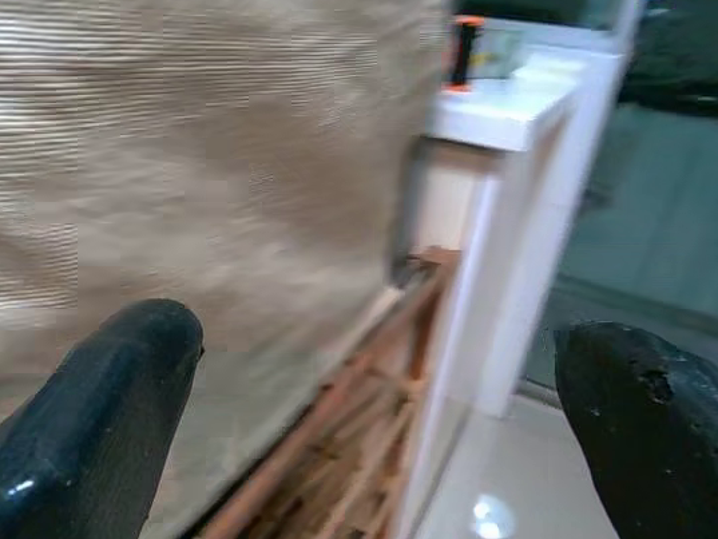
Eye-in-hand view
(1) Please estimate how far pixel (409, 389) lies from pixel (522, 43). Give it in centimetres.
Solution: About 56.2 cm, straight-line.
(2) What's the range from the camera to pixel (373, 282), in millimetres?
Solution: About 416 mm.
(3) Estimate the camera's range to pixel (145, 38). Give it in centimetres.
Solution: Close to 16.5 cm.
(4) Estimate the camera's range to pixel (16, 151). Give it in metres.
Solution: Maybe 0.143 m.
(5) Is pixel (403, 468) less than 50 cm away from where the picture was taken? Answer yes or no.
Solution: No
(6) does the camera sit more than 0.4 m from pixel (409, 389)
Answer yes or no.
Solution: Yes
